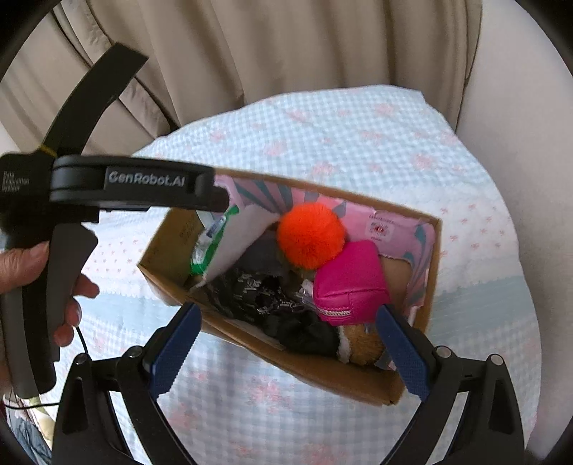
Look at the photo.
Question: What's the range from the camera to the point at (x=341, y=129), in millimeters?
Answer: 394 millimeters

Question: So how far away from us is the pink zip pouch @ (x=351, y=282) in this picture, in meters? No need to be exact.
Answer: 0.18 meters

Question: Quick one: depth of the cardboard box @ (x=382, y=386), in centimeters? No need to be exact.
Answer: 13 centimeters

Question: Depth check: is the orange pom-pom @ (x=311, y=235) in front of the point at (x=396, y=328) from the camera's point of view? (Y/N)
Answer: N

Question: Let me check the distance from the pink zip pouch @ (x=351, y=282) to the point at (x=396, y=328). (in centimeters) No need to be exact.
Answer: 9 centimeters

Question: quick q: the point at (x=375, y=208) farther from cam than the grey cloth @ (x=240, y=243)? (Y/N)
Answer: N

